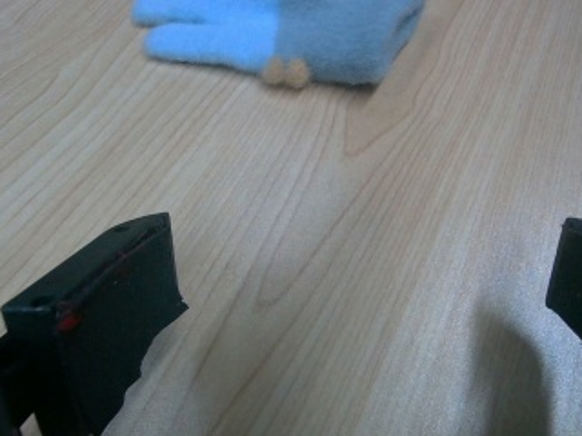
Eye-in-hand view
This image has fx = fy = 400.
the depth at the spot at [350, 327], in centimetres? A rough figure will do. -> Approximately 10 centimetres.
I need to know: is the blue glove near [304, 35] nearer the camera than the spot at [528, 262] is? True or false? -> False.
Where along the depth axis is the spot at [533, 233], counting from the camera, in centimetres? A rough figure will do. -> About 11 centimetres.
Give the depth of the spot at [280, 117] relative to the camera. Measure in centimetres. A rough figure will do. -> The depth is 15 centimetres.
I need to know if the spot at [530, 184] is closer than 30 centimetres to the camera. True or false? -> True.
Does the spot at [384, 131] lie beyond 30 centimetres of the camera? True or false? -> False.
